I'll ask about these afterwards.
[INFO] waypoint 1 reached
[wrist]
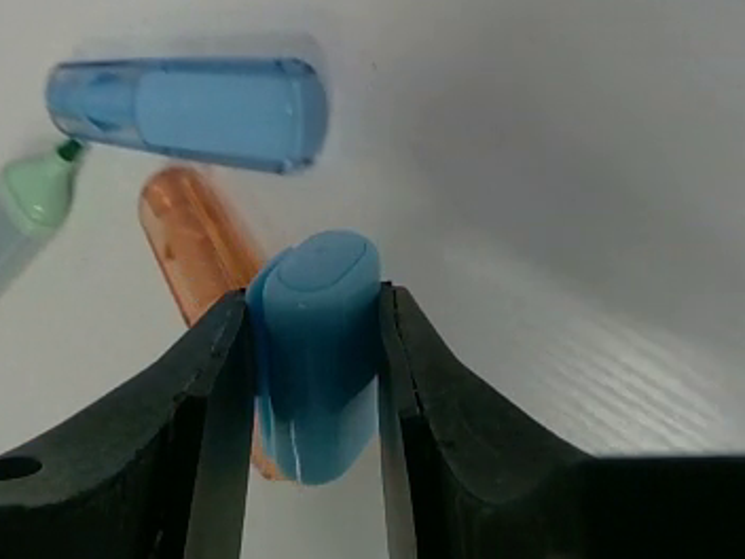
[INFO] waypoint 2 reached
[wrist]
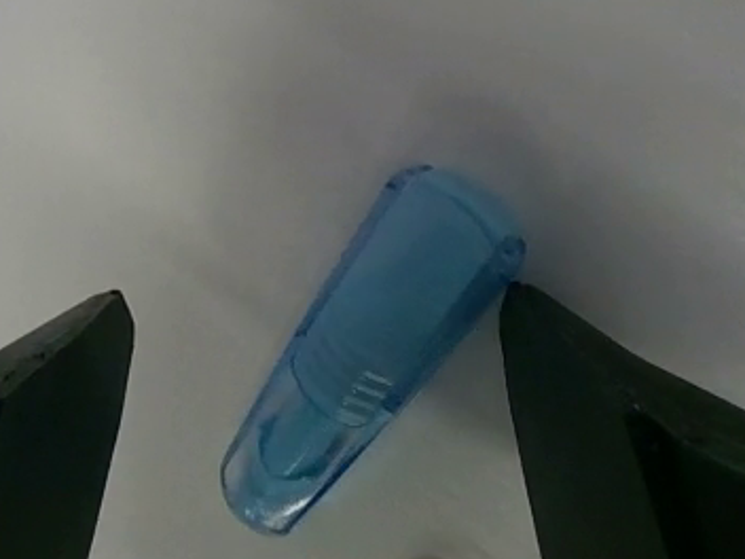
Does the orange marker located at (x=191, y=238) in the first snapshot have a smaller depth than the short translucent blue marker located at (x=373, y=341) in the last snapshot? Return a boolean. False
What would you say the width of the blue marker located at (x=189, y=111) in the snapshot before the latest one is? 0.025 m
